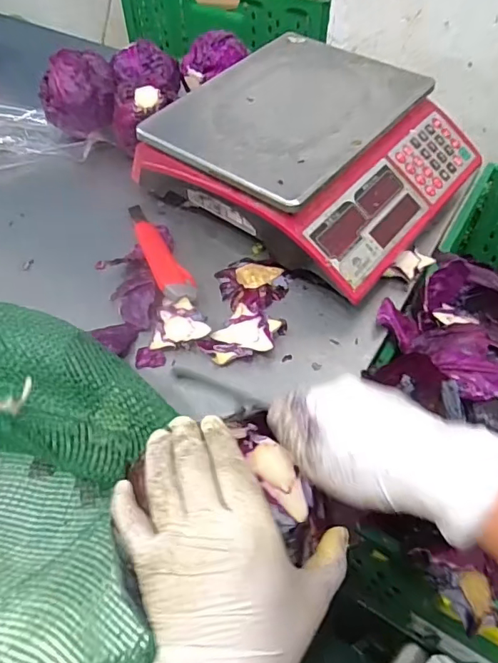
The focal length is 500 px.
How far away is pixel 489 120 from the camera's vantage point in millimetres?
1073

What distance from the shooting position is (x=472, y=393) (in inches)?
17.82

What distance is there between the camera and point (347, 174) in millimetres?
524

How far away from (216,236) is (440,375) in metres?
0.299

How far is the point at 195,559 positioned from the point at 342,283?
1.063 ft

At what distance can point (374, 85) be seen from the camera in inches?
23.80

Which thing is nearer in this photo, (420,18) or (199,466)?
(199,466)

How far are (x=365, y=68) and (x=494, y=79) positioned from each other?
1.772 ft

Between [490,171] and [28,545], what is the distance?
0.760 meters

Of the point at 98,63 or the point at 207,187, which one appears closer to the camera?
the point at 207,187

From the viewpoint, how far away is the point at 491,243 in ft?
2.758

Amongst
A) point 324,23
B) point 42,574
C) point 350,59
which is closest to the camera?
point 42,574

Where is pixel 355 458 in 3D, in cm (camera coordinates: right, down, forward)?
(5.7, 6.8, 26.8)

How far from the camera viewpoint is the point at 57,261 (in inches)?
22.97

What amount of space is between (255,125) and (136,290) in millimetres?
227

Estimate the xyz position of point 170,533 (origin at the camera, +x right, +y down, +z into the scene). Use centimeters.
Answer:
(-3.9, 10.1, 24.8)

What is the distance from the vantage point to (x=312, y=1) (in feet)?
3.720

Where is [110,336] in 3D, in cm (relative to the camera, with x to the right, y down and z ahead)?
(-14.2, 0.5, 51.0)

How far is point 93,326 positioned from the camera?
0.517 m

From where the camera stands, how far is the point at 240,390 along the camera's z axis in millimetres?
470

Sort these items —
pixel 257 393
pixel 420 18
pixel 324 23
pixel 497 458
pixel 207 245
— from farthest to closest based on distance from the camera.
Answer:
pixel 324 23 > pixel 420 18 > pixel 207 245 > pixel 257 393 > pixel 497 458

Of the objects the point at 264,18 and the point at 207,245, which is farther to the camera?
the point at 264,18

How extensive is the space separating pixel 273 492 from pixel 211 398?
0.189 m
